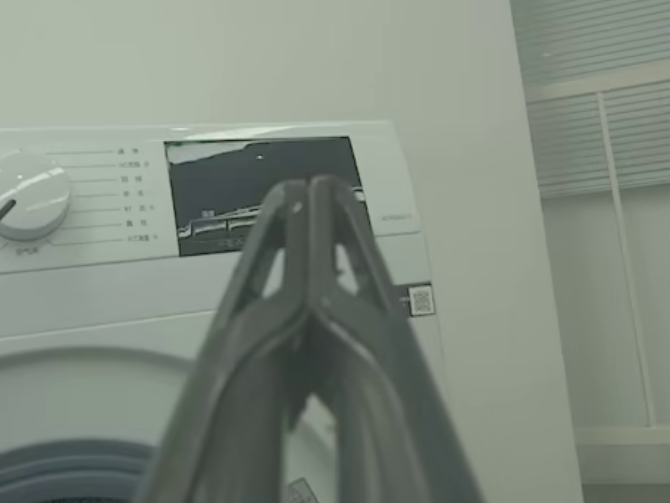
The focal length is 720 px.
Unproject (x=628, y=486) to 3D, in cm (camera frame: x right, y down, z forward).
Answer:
(75.3, 59.8, 195.6)

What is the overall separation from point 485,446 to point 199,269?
90.8 cm

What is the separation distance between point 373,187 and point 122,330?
0.220 metres

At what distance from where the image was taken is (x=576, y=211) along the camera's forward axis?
6.434ft

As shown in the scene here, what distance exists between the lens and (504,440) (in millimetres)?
1318

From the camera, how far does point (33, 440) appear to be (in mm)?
469

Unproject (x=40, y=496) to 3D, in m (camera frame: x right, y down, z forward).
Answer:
(-0.186, 0.153, 0.473)

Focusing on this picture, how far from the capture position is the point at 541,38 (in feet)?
6.711

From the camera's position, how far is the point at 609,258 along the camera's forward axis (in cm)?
194.2

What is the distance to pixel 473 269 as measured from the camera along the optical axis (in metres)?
1.301

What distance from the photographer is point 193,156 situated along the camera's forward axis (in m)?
0.524

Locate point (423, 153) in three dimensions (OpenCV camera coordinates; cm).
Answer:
(15.2, -17.0, 124.4)

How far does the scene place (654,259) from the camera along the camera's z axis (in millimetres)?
1923

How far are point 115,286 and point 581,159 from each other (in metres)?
1.742

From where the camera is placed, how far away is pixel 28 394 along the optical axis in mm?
466

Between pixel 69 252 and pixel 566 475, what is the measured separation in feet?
3.776
